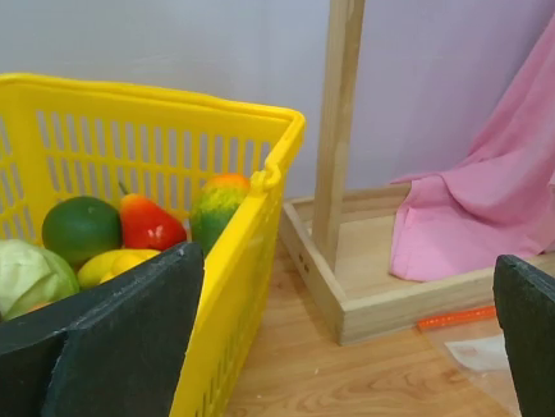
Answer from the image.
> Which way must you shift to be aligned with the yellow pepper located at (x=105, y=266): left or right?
left
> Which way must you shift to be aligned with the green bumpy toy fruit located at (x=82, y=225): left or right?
left
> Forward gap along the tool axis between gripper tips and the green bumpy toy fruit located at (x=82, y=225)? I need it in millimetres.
about 204 millimetres
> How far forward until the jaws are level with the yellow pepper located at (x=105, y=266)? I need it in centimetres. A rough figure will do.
about 16 centimetres
